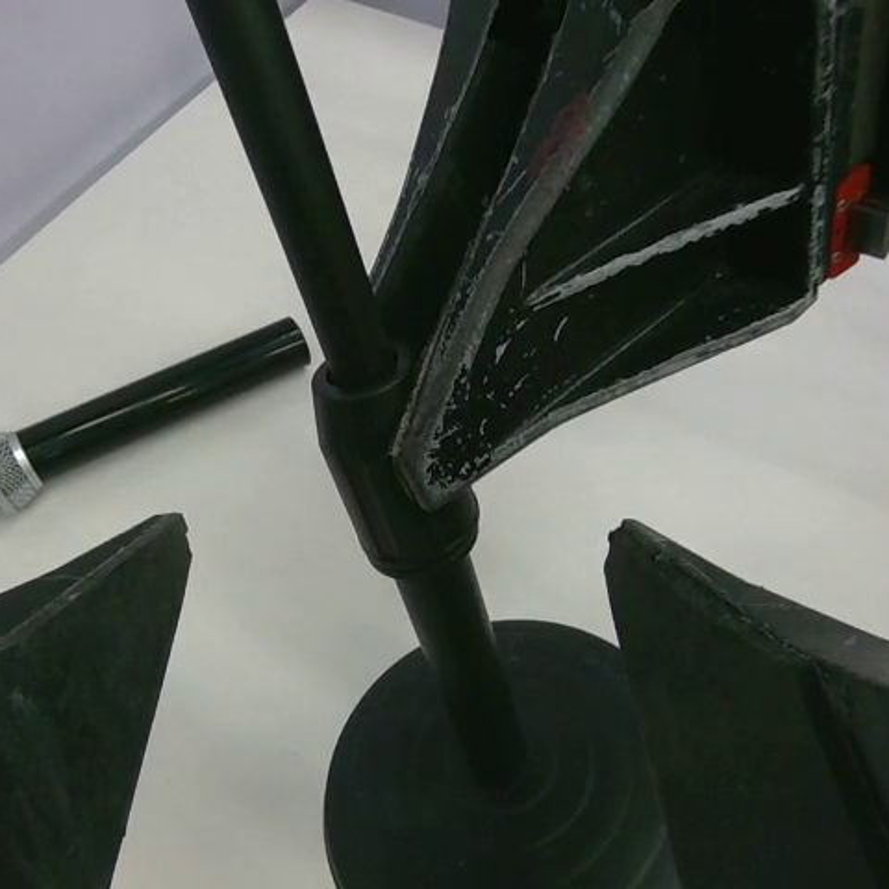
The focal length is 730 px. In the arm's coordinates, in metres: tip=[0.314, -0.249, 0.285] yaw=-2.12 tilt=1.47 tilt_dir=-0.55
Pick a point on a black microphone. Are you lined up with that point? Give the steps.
Black microphone: pixel (128, 417)
Going straight down, the gripper lands at: (391, 538)
Gap right in the image ≈ -0.173 m
Gap up in the image ≈ 0.196 m
Image right, in the arm's axes = (cos(yaw), sin(yaw)) = (cos(-2.12), sin(-2.12)) = (-0.522, -0.853)
Image up, in the arm's axes = (-sin(yaw), cos(yaw)) = (0.853, -0.522)
Move = gap right · image right + gap up · image up = -0.173 · (-0.522, -0.853) + 0.196 · (0.853, -0.522) = (0.257, 0.045) m
Target = tip + move = (0.314, -0.249) + (0.257, 0.045) = (0.571, -0.204) m
Distance to move = √(0.257² + 0.045²) = 0.261 m
Lined up (within 0.02 m)? 0.261 ≥ 0.02, so no
